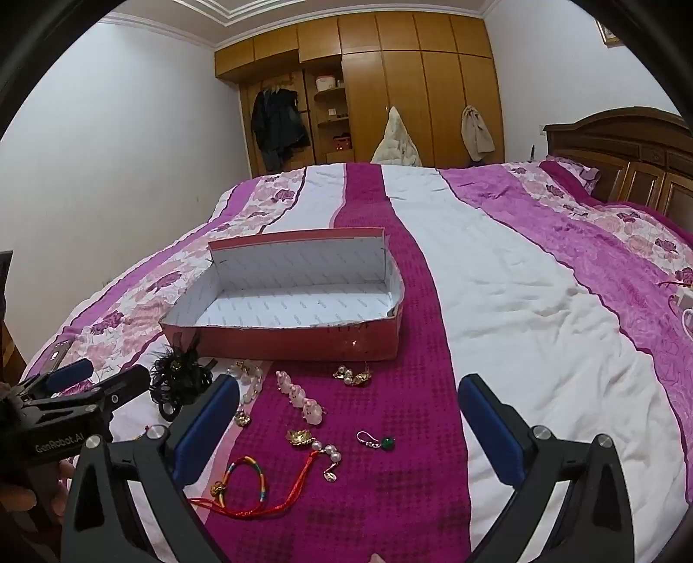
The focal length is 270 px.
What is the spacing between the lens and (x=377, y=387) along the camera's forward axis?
224 millimetres

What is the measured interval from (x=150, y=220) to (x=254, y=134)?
187.8 centimetres

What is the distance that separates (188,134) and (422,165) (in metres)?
2.314

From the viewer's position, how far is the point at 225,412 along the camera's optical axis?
0.082m

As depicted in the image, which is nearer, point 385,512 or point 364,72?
point 385,512

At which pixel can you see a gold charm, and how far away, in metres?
(218, 489), 0.141 metres

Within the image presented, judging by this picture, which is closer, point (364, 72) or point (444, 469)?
point (444, 469)

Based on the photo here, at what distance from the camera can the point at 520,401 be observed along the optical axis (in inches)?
7.01

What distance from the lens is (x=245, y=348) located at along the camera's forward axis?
0.258 m

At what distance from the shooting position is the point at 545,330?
0.243 m

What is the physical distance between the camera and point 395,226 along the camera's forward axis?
0.621 metres

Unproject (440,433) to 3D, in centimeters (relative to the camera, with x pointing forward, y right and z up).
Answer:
(17.3, 7.0, -10.0)

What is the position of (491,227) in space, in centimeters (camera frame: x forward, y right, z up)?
(57.0, 35.9, 18.1)

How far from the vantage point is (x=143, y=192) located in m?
1.431

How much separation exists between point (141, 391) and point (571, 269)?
23.52 inches

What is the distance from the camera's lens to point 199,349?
0.879 feet

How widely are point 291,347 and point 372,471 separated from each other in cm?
13.9

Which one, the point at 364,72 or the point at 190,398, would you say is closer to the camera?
the point at 190,398
